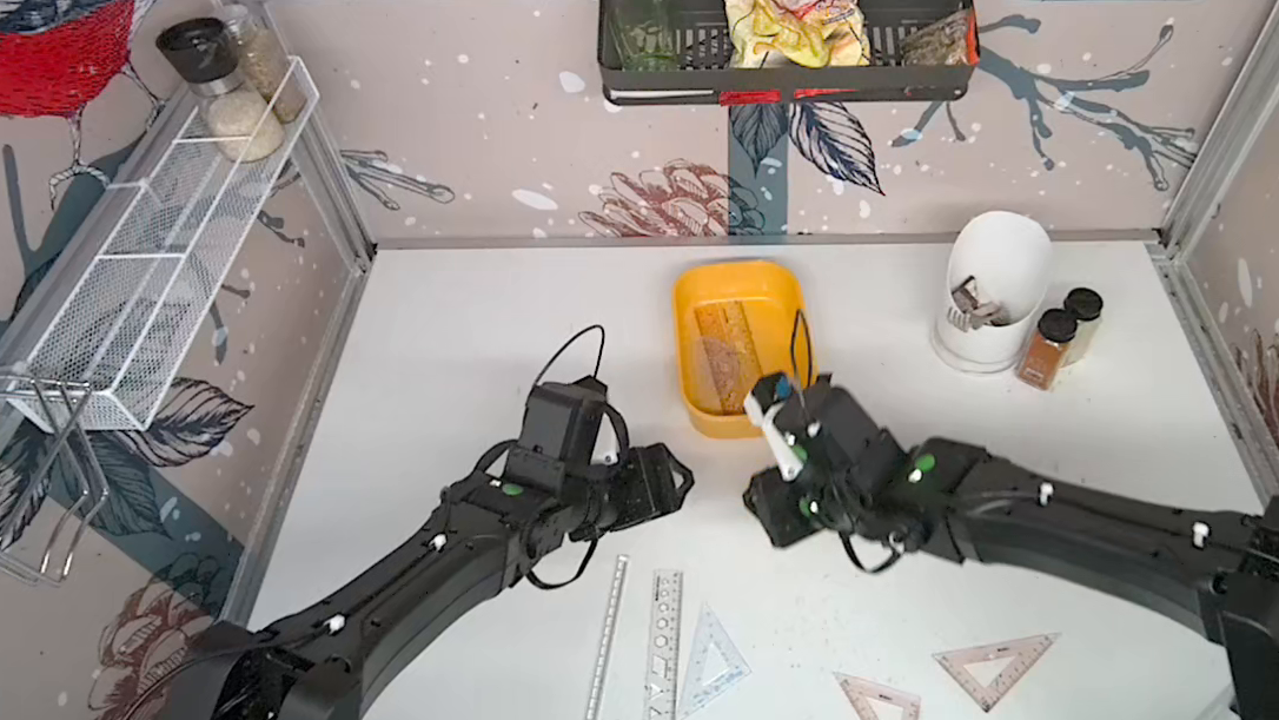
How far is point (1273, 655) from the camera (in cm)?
43.2
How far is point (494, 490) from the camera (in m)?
0.650
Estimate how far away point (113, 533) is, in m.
0.800
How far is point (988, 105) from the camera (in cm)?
112.4
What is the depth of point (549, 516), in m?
0.644
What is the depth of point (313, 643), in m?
0.462
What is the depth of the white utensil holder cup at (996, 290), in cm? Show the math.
True size ~ 19.9 cm
Endpoints: (984, 370), (1008, 209)
Size in pixels = sqrt((1008 - 984)**2 + (370 - 209)**2) = 163 px
Focal length ~ 860 px
Depth = focal length * true size / size in pixels = 860 * 19.9 / 163 = 105.0 cm
